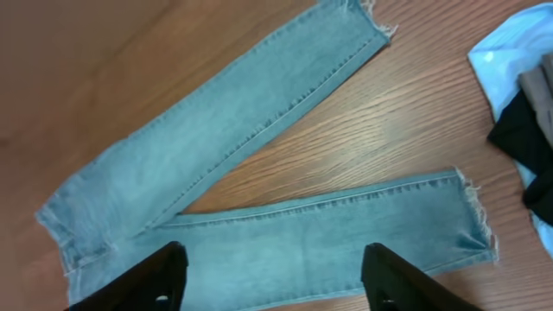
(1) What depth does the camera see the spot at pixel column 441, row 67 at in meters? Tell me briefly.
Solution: Close to 0.391 metres.
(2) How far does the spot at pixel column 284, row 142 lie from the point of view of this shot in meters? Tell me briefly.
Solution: Approximately 0.489 metres.
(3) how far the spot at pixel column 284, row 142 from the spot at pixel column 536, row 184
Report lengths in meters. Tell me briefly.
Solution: Best guess: 0.340 metres.
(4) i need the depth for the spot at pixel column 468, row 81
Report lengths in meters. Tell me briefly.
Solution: It's 0.377 metres away.
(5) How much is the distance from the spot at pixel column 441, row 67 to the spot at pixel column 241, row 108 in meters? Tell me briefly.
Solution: That's roughly 0.327 metres.
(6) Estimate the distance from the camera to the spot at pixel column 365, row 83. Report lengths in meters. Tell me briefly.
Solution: It's roughly 0.433 metres from the lens.
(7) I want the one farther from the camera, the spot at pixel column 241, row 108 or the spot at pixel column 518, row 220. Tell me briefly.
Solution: Looks like the spot at pixel column 241, row 108.
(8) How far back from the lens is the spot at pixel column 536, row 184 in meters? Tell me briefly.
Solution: Around 0.335 metres.
